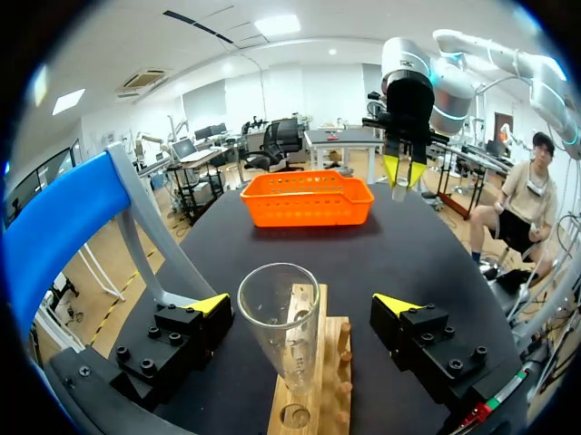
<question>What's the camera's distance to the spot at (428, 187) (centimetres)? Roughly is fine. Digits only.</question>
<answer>252</answer>
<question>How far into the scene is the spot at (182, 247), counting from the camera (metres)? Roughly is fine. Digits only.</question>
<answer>0.41</answer>
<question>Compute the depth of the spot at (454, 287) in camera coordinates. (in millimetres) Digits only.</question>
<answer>246</answer>
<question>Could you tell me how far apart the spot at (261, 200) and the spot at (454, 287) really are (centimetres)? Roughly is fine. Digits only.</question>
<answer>42</answer>
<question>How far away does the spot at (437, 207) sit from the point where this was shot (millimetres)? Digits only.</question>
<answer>1871</answer>
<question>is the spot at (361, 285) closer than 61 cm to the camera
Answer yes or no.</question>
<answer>Yes</answer>
